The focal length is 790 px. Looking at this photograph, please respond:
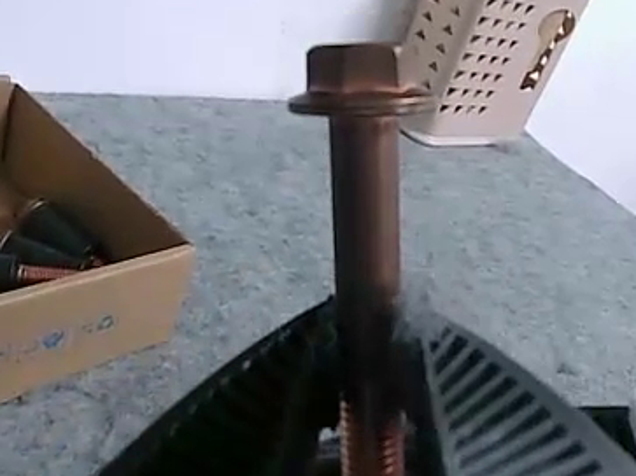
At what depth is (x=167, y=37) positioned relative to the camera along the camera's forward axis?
0.557 meters

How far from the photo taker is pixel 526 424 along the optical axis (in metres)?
0.094

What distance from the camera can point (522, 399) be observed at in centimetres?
9.9

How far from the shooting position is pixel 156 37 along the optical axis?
55.2cm

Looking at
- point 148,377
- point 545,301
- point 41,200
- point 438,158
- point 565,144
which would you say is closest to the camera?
point 148,377

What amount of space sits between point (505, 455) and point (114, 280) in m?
0.237

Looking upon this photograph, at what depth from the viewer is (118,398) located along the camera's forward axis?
1.031 ft

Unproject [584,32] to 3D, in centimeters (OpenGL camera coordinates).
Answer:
(28.7, 22.2, -82.4)

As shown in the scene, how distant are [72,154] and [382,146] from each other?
0.944ft

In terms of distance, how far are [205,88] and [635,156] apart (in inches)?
26.33

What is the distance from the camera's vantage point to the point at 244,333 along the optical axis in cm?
37.0

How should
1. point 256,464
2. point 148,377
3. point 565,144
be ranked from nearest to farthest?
point 256,464 → point 148,377 → point 565,144

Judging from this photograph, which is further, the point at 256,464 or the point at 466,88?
the point at 466,88

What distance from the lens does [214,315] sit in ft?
1.223

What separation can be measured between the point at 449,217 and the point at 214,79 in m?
0.206

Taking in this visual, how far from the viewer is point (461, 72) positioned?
66.8 cm

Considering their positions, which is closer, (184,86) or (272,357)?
(272,357)

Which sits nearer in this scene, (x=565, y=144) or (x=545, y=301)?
(x=545, y=301)

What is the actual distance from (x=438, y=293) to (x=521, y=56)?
1.097 ft

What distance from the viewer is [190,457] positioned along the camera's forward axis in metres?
0.097

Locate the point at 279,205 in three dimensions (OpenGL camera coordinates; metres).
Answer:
(-0.023, 0.020, -0.483)

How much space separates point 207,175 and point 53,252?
0.498 feet

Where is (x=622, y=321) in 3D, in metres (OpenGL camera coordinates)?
(0.198, -0.055, -0.503)
